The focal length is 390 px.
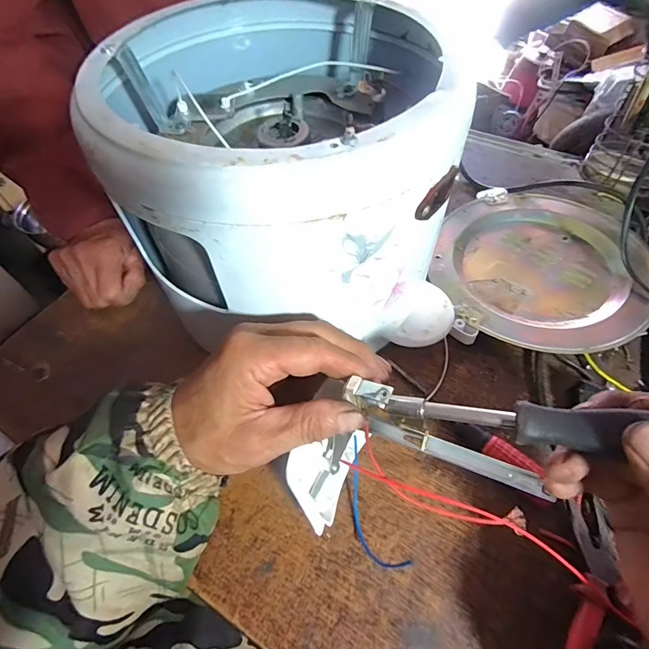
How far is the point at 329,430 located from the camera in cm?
22.2

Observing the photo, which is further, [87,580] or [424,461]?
[424,461]

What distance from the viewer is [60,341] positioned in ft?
1.23

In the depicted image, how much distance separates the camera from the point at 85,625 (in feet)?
0.79

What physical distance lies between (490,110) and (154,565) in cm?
222.8

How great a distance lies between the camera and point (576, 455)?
0.18 metres

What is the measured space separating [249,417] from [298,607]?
0.14m

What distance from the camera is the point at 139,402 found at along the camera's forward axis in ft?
0.79

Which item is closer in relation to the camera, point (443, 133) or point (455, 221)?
point (443, 133)

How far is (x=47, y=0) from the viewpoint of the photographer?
0.39 meters

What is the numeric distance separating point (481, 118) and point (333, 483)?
214.6 cm

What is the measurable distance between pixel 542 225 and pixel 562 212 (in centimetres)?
3.4

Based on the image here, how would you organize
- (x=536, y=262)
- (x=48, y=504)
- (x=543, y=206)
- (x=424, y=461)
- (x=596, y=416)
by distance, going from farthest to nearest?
(x=543, y=206) > (x=536, y=262) > (x=424, y=461) > (x=48, y=504) > (x=596, y=416)

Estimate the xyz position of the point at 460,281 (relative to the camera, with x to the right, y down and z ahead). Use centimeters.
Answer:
(13.6, -4.3, 38.9)

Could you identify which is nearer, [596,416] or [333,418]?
[596,416]

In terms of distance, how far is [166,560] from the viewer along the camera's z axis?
23.0 centimetres

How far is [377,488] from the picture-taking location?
296 mm

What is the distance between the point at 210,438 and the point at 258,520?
4.29 inches

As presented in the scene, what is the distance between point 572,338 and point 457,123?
0.21 metres

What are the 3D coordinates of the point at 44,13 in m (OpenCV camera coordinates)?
(-0.284, -0.316, 0.393)

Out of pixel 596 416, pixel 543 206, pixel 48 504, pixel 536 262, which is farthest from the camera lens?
pixel 543 206

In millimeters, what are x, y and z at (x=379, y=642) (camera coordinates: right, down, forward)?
(34, 199, 247)

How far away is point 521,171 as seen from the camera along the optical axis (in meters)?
0.51
